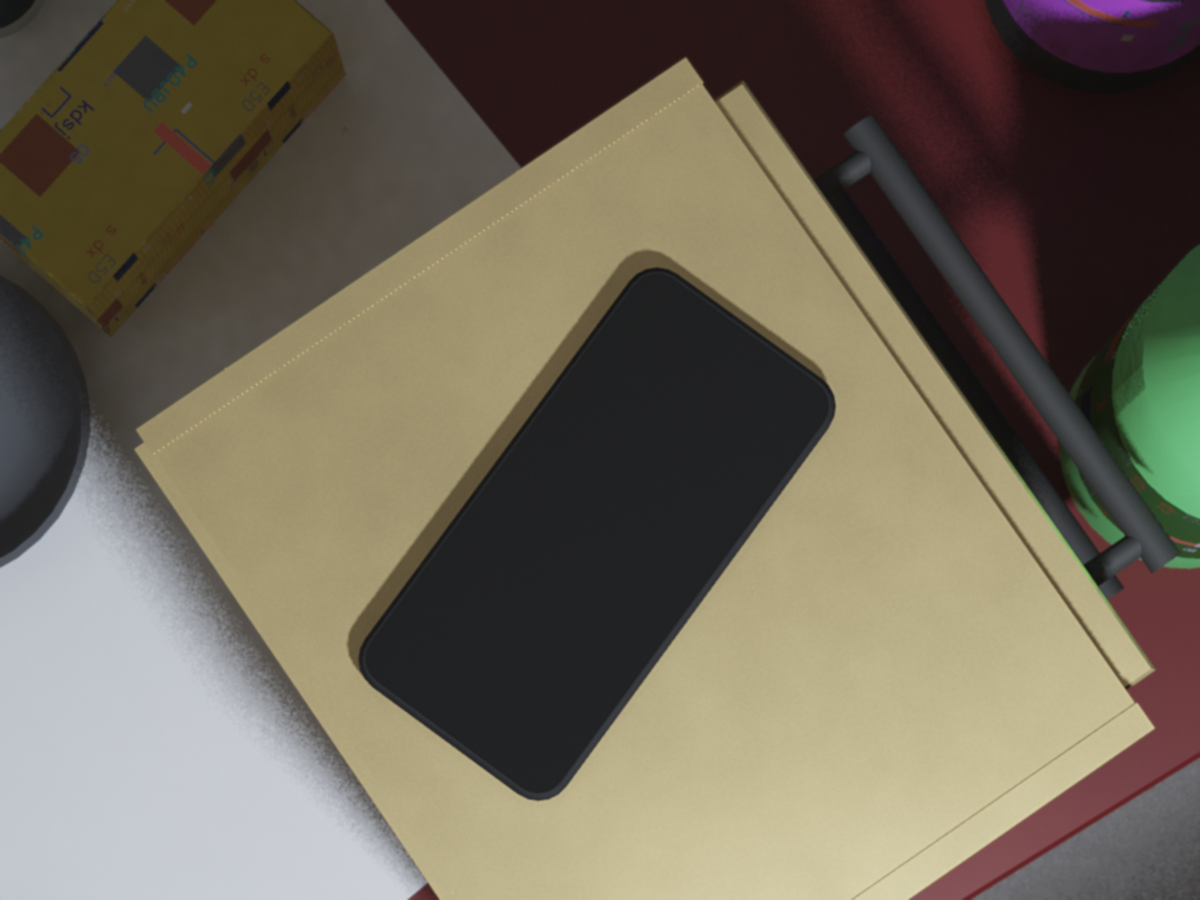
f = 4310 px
* **shallower of the point at (295, 717) and the phone at (597, 534):** phone at (597, 534)
* **the point at (147, 260) camera range (m):** 1.48
* **distance from camera to the point at (385, 570) (m):** 1.23
* **the point at (168, 7) z distance from camera (m):** 1.46
* **depth of the point at (229, 266) (m):** 1.53
* **measured distance the phone at (597, 534) to the point at (385, 570) (m):** 0.06
